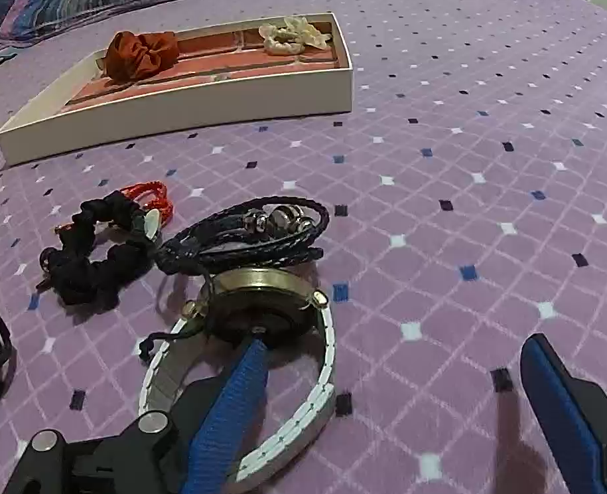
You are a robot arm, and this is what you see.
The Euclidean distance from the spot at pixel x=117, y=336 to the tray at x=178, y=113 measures 18.8 centimetres.
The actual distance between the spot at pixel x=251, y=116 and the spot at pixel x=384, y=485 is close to 25.6 centimetres.
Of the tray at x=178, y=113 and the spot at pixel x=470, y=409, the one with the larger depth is the tray at x=178, y=113.
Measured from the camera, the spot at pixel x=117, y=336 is 15.8 centimetres away.
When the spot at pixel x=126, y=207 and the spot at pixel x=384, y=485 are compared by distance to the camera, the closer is the spot at pixel x=384, y=485.
